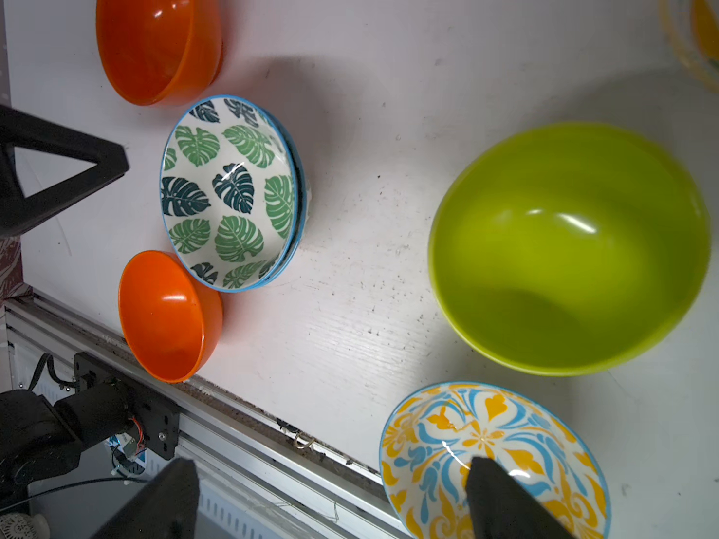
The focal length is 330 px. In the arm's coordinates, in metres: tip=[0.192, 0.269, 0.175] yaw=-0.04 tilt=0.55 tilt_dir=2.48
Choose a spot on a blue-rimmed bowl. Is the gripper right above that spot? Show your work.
Blue-rimmed bowl: pixel (231, 177)
Going straight down, the gripper lands at: (432, 330)
Offset right in the image ≈ -0.156 m
Offset up in the image ≈ 0.106 m
Image right, in the arm's axes = (cos(yaw), sin(yaw)) = (cos(-0.04), sin(-0.04)) = (0.999, -0.040)
Image up, in the arm's axes = (-sin(yaw), cos(yaw)) = (0.040, 0.999)
Move = offset right × image right + offset up × image up = -0.156 × (0.999, -0.040) + 0.106 × (0.040, 0.999) = (-0.152, 0.112) m
Goal = tip + move = (0.192, 0.269) + (-0.152, 0.112) = (0.040, 0.381) m
Length of the move = √((-0.152)² + 0.112²) = 0.189 m
Lined up (within 0.02 m)? 0.189 ≥ 0.02, so no
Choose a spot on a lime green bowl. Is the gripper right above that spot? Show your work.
Lime green bowl: pixel (569, 246)
Going straight down, the gripper lands at: (432, 330)
Offset right in the image ≈ 0.075 m
Offset up in the image ≈ 0.059 m
Image right, in the arm's axes = (cos(yaw), sin(yaw)) = (cos(-0.04), sin(-0.04)) = (0.999, -0.040)
Image up, in the arm's axes = (-sin(yaw), cos(yaw)) = (0.040, 0.999)
Move = offset right × image right + offset up × image up = 0.075 × (0.999, -0.040) + 0.059 × (0.040, 0.999) = (0.077, 0.056) m
Goal = tip + move = (0.192, 0.269) + (0.077, 0.056) = (0.269, 0.325) m
Length of the move = √(0.077² + 0.056²) = 0.095 m
Lined up (within 0.02 m)? 0.095 ≥ 0.02, so no
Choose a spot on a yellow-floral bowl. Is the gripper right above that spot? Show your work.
Yellow-floral bowl: pixel (458, 420)
Going straight down, the gripper lands at: (432, 330)
Offset right in the image ≈ 0.022 m
Offset up in the image ≈ -0.059 m
Image right, in the arm's axes = (cos(yaw), sin(yaw)) = (cos(-0.04), sin(-0.04)) = (0.999, -0.040)
Image up, in the arm's axes = (-sin(yaw), cos(yaw)) = (0.040, 0.999)
Move = offset right × image right + offset up × image up = 0.022 × (0.999, -0.040) + (-0.059) × (0.040, 0.999) = (0.020, -0.060) m
Goal = tip + move = (0.192, 0.269) + (0.020, -0.060) = (0.212, 0.209) m
Length of the move = √(0.020² + (-0.060)²) = 0.063 m
Lined up (within 0.02 m)? 0.063 ≥ 0.02, so no
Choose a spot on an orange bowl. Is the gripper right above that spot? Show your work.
Orange bowl: pixel (170, 309)
Going straight down, the gripper lands at: (432, 330)
Offset right in the image ≈ -0.243 m
Offset up in the image ≈ -0.005 m, ignoring height (the point only appears above the landing spot because of the viewpoint)
Image right, in the arm's axes = (cos(yaw), sin(yaw)) = (cos(-0.04), sin(-0.04)) = (0.999, -0.040)
Image up, in the arm's axes = (-sin(yaw), cos(yaw)) = (0.040, 0.999)
Move = offset right × image right + offset up × image up = -0.243 × (0.999, -0.040) + (-0.005) × (0.040, 0.999) = (-0.243, 0.005) m
Goal = tip + move = (0.192, 0.269) + (-0.243, 0.005) = (-0.051, 0.274) m
Length of the move = √((-0.243)² + 0.005²) = 0.243 m
Lined up (within 0.02 m)? 0.243 ≥ 0.02, so no
